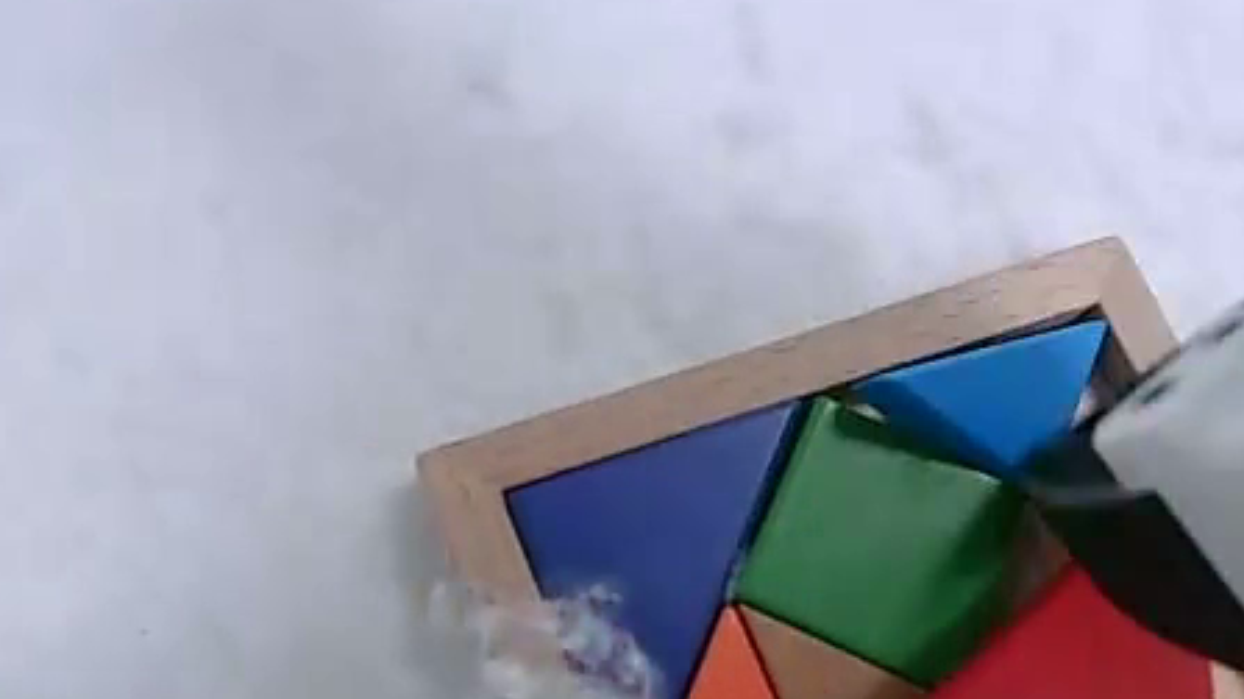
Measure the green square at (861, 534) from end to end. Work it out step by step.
True size ≈ 3.6 cm
Endpoints: (775, 495), (1005, 601)
Size in pixels = √((1005 − 775)² + (601 − 495)²) = 253 px
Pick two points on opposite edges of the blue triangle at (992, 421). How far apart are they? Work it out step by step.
True size ≈ 2.1 cm
Endpoints: (975, 348), (1006, 475)
Size in pixels = √((1006 − 975)² + (475 − 348)²) = 131 px
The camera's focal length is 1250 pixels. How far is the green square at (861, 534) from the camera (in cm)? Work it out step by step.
Distance = focal length × true size / size in pixels = 1250 × 3.6 / 253 = 17.8 cm
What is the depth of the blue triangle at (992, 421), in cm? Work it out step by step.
Distance = focal length × true size / size in pixels = 1250 × 2.1 / 131 = 20.0 cm
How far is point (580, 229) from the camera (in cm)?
20.3
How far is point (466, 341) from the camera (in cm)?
19.5
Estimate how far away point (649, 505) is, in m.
0.182
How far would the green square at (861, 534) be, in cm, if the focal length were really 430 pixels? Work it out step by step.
Distance = focal length × true size / size in pixels = 430 × 3.6 / 253 = 6.1 cm
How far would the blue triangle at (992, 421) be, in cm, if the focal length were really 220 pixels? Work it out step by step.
Distance = focal length × true size / size in pixels = 220 × 2.1 / 131 = 3.5 cm
